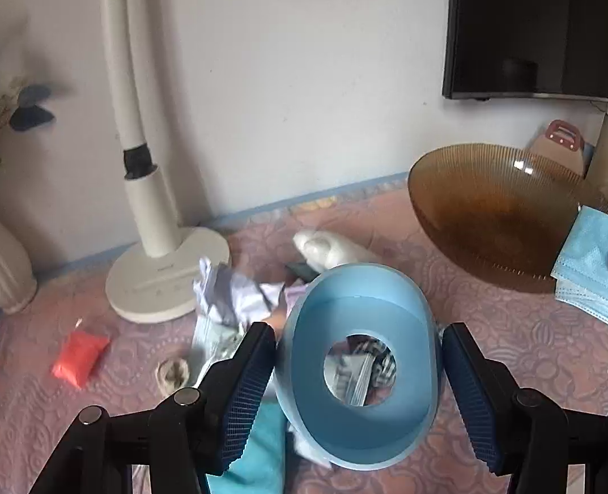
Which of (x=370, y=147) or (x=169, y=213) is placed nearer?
(x=169, y=213)

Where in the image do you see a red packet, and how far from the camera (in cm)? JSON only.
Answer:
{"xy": [79, 359], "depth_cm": 26.9}

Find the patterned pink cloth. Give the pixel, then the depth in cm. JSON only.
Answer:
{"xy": [530, 370], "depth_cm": 24.1}

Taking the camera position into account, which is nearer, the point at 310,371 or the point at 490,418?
the point at 490,418

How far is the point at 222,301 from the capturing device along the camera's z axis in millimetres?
266

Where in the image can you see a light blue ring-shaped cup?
[360,370]

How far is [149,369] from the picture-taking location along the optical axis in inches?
11.20

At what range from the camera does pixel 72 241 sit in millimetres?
412

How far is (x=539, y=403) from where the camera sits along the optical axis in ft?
0.197

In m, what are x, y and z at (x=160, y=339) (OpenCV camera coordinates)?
(-0.141, 0.088, 0.308)

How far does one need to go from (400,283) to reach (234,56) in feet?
1.133

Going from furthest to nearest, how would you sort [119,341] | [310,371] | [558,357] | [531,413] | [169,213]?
[169,213], [119,341], [558,357], [310,371], [531,413]

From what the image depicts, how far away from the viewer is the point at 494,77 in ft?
1.145

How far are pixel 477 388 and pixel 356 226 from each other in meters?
0.343

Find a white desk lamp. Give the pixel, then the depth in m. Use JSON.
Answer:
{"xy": [149, 223], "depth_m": 0.363}

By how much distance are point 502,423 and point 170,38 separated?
41.6cm

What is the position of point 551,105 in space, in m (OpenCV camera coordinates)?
(0.484, -0.288, 0.526)

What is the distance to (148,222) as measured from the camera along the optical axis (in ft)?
1.188

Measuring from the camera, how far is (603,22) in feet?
1.050

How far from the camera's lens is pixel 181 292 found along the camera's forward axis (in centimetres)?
33.1

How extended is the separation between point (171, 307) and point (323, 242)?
158 mm
